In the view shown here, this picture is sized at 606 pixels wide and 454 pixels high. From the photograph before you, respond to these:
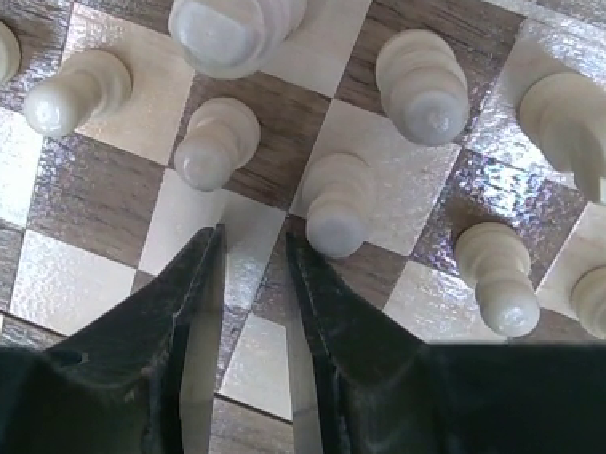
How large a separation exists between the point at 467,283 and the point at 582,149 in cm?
4.7

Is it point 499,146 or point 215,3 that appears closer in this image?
point 215,3

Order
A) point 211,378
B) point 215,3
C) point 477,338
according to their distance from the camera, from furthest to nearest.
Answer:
1. point 477,338
2. point 211,378
3. point 215,3

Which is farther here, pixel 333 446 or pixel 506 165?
pixel 506 165

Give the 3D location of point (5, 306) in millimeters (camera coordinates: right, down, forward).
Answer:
(-81, 22, 167)

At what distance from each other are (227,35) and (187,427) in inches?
2.18

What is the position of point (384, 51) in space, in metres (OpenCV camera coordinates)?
(0.016, -0.036, 0.126)

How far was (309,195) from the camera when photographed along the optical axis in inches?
5.55

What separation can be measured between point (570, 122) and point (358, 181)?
4.3 centimetres

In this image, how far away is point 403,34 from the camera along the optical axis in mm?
126

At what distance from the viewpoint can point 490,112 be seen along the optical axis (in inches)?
5.32

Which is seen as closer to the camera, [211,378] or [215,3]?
[215,3]

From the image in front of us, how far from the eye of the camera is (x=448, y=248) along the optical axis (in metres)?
0.150

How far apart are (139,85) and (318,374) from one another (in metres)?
0.091

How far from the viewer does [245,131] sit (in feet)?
0.440

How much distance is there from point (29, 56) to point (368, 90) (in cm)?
7.8

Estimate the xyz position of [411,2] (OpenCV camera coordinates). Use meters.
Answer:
(0.022, -0.046, 0.126)

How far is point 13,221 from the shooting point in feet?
0.511

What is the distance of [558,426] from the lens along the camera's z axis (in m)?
0.033

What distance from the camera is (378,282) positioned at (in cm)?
15.5

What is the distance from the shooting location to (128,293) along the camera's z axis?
162mm

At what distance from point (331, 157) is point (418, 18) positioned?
35 mm

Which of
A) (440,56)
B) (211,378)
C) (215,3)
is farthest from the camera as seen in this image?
(211,378)
